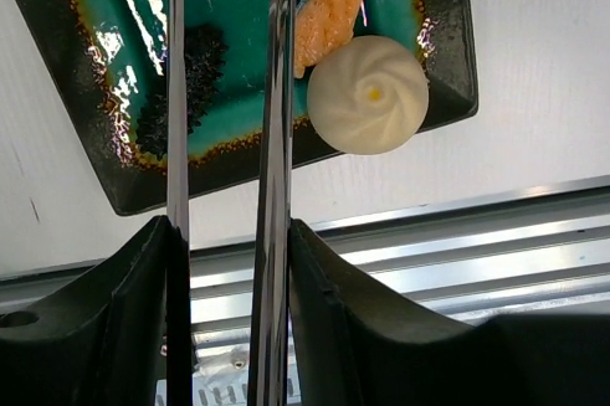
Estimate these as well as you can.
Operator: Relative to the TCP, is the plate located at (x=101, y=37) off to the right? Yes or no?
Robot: no
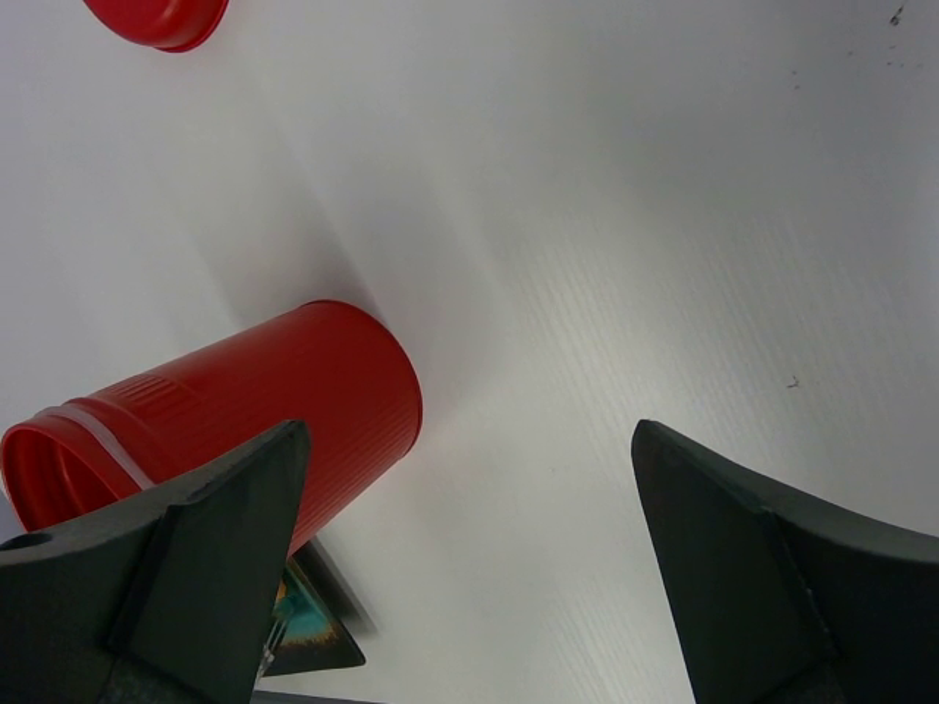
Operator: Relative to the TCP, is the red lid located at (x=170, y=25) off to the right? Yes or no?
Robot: no
